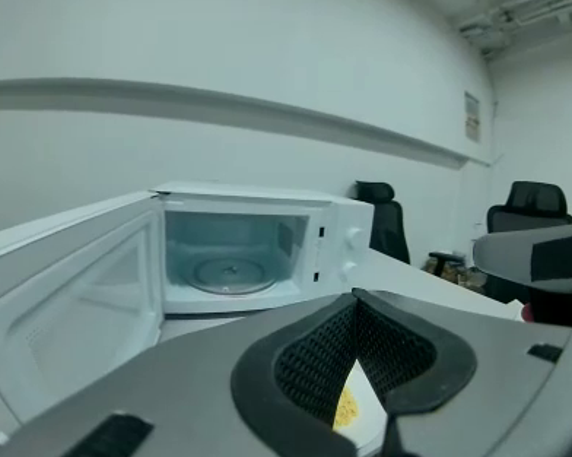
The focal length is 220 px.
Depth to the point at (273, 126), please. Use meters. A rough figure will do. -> 1.33 m
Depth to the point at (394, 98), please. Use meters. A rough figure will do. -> 1.48 m
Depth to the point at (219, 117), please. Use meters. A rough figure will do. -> 1.20 m
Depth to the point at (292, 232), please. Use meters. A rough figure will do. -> 0.55 m
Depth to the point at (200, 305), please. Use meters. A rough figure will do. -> 0.43 m
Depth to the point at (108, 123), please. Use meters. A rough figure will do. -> 0.97 m
